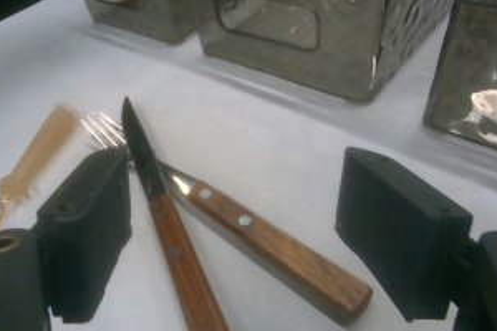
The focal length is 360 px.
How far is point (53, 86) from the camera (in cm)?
32.9
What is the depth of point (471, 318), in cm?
6.4
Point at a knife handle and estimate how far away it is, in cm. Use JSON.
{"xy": [207, 328], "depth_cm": 14.3}
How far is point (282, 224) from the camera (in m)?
0.182
